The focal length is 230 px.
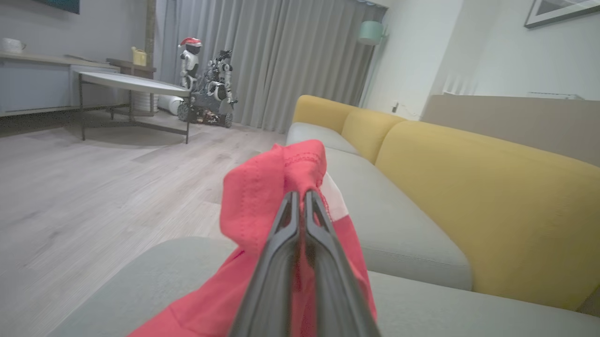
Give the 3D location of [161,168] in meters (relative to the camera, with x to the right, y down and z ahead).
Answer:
(-0.895, -0.066, 1.466)

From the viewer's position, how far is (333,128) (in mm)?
2781

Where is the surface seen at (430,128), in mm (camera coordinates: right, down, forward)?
(662, -261, 1161)

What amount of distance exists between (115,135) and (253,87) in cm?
210.7

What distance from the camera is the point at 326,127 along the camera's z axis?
9.167 ft

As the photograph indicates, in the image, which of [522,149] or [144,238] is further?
[144,238]

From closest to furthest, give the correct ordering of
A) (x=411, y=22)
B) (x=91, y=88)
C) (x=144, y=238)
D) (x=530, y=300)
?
(x=530, y=300) → (x=144, y=238) → (x=91, y=88) → (x=411, y=22)

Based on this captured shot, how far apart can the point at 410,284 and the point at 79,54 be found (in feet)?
9.926

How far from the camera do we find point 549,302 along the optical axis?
0.583 metres

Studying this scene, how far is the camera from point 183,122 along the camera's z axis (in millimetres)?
2800

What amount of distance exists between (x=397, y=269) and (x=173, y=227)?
881mm

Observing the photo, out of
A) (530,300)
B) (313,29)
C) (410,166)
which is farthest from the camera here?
(313,29)

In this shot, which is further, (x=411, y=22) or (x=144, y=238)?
(x=411, y=22)

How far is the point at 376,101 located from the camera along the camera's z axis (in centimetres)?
279.1

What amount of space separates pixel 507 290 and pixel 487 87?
1458 millimetres

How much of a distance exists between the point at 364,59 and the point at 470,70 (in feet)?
6.705

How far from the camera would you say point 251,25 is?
126.01 inches

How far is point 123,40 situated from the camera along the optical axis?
96.02 inches

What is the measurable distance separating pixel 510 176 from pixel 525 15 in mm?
1389

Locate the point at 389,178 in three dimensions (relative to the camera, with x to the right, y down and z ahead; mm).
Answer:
(521, -2, 1344)

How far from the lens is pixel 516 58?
4.265 feet

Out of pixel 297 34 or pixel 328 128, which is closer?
pixel 328 128

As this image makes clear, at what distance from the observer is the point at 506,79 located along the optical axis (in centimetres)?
134.7
